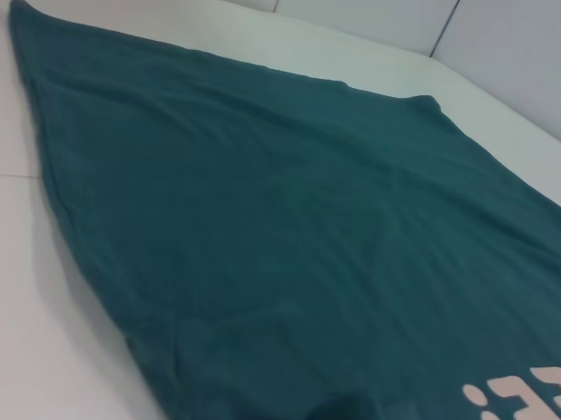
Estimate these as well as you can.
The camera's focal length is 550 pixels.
Which is nearest the camera out of the point at column 178, row 233 and the point at column 387, row 31?
A. the point at column 387, row 31
B. the point at column 178, row 233
Answer: B. the point at column 178, row 233
how far apart the point at column 115, row 15 and the point at column 178, row 233
A. 39.5 centimetres
B. 13.3 centimetres
C. 22.9 centimetres
D. 7.7 centimetres
Answer: A. 39.5 centimetres
Relative to the point at column 101, row 37, how far back does the point at column 528, row 127 sit?
A. 39.2 centimetres
B. 15.4 centimetres
C. 24.6 centimetres
Answer: A. 39.2 centimetres
i need the depth for the point at column 207, row 329
A. 25.1 centimetres
B. 49.6 centimetres
Answer: A. 25.1 centimetres
Depth of the point at column 143, row 361 from the viewer?
A. 45.5 centimetres
B. 22.7 centimetres
Answer: B. 22.7 centimetres
Calculate the distance from the point at column 101, row 37 to the point at column 387, row 31.
A. 33.5 centimetres
B. 67.7 centimetres
C. 16.6 centimetres
Answer: B. 67.7 centimetres
